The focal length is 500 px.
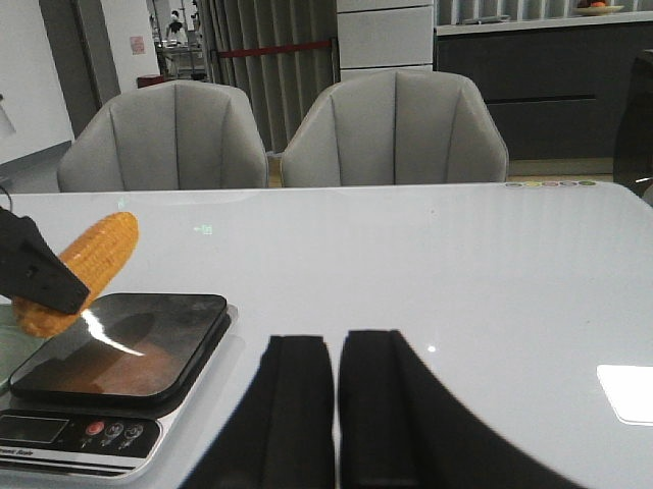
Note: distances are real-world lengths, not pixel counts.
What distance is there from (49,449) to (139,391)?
2.49 inches

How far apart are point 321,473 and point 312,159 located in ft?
3.542

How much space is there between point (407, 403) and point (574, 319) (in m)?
0.436

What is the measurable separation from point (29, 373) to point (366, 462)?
1.276 ft

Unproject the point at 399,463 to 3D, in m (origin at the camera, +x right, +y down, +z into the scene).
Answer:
(0.013, 0.039, 0.086)

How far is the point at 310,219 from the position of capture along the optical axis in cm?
76.4

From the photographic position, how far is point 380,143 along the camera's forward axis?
1.176 meters

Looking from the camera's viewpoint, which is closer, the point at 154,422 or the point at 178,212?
the point at 154,422

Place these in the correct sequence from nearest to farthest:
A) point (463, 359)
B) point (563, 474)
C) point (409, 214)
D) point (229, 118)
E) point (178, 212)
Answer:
point (563, 474) → point (463, 359) → point (409, 214) → point (178, 212) → point (229, 118)

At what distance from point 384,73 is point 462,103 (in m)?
0.212

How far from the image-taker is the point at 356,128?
116.8 cm

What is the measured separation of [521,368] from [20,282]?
14.92 inches

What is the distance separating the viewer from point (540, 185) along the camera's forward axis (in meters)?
0.826

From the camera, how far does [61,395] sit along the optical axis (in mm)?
367

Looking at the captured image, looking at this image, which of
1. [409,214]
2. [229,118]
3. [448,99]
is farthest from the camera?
[229,118]

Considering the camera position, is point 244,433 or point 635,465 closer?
point 244,433

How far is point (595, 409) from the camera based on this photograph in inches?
14.35

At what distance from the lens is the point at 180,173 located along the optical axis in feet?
4.161

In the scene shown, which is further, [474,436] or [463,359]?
[463,359]

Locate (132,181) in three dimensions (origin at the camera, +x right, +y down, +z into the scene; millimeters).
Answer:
(-473, -126, 1249)

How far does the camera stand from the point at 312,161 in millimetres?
1140

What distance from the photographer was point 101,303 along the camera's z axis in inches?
18.99

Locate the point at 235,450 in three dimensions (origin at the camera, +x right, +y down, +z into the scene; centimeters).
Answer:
(-1.4, 3.6, 8.2)
